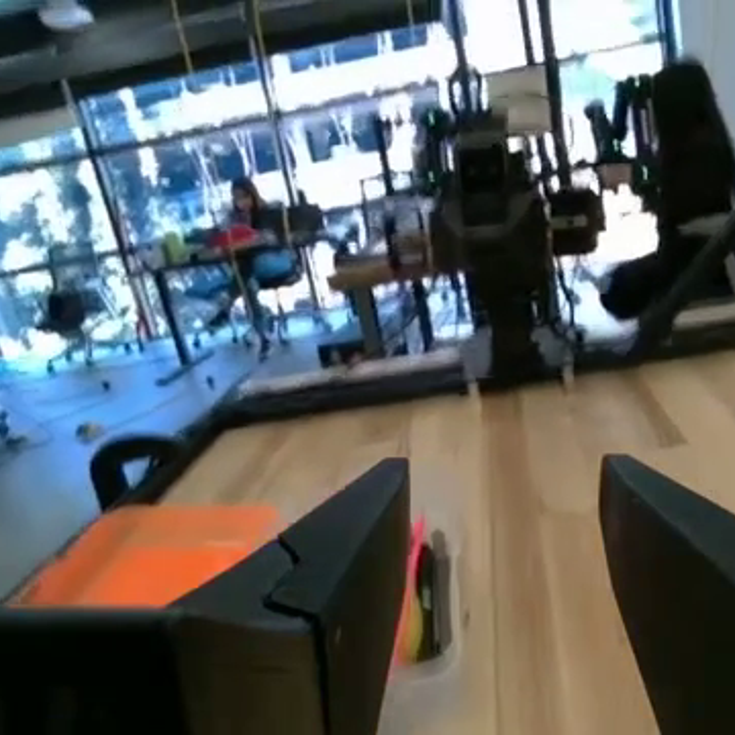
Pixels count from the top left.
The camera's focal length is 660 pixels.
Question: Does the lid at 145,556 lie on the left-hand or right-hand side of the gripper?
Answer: left

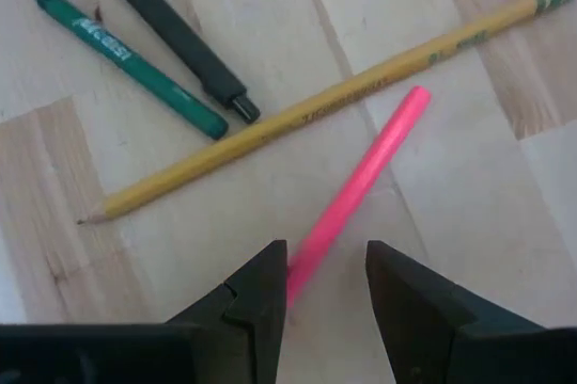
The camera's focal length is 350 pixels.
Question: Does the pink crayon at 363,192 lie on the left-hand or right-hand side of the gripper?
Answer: right

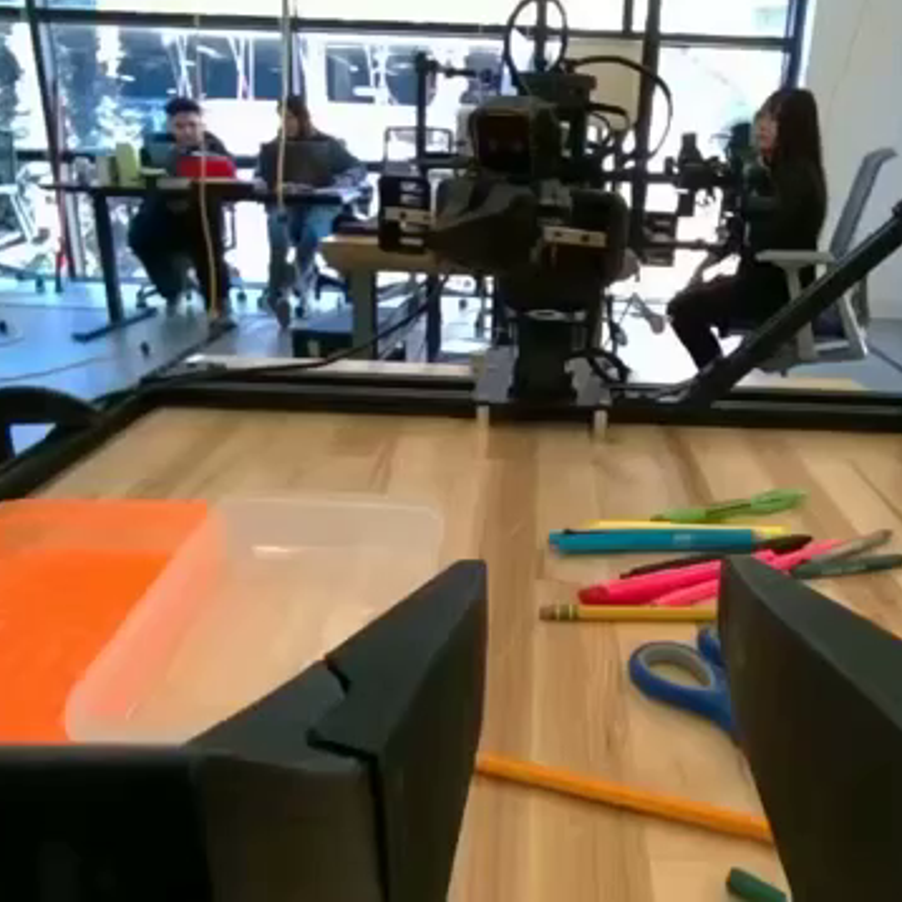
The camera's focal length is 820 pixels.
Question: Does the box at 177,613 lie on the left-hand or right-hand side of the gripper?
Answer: left

